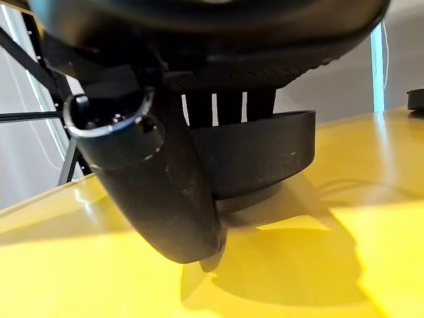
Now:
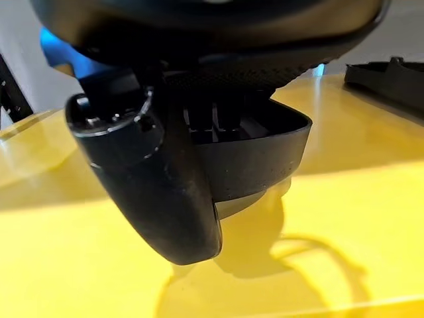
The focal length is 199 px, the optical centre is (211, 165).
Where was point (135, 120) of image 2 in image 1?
on the gripper
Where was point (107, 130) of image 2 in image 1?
on the gripper
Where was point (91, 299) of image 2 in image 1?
out of view
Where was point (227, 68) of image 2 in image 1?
on the gripper
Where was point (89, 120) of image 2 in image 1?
on the gripper
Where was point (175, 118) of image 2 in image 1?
on the gripper
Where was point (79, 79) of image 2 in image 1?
on the gripper
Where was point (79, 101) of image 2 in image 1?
on the gripper
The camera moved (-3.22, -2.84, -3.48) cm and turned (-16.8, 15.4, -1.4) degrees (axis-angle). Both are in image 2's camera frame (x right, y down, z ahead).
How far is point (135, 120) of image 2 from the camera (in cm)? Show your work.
Match in image 1: it moves with the camera, so can't triangulate
Depth by eye ≈ 5.0 cm
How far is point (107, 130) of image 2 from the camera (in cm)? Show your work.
Match in image 1: it moves with the camera, so can't triangulate
Depth by eye ≈ 5.0 cm
